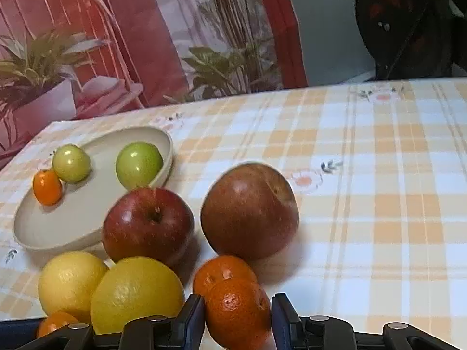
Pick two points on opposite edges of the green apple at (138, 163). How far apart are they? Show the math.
True span ~ 4.6 cm
Edges: (115, 170), (162, 158)
Apparent span = sqrt((162 - 115)**2 + (170 - 158)**2) = 49 px
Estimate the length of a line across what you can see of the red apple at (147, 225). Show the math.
True span ~ 6.3 cm
Edges: (104, 222), (193, 229)
Apparent span = sqrt((193 - 104)**2 + (229 - 222)**2) = 89 px
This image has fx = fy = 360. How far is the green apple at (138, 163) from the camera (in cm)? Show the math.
Distance = focal length * true span / apparent span = 360 * 4.6 / 49 = 33.8 cm
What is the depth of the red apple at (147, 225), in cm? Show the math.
Distance = focal length * true span / apparent span = 360 * 6.3 / 89 = 25.5 cm
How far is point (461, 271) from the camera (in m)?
0.19
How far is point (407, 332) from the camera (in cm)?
8.3
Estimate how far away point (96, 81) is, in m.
0.71
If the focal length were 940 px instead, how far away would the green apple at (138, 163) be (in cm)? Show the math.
Distance = focal length * true span / apparent span = 940 * 4.6 / 49 = 88.2 cm
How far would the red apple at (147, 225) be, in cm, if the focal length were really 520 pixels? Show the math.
Distance = focal length * true span / apparent span = 520 * 6.3 / 89 = 36.8 cm
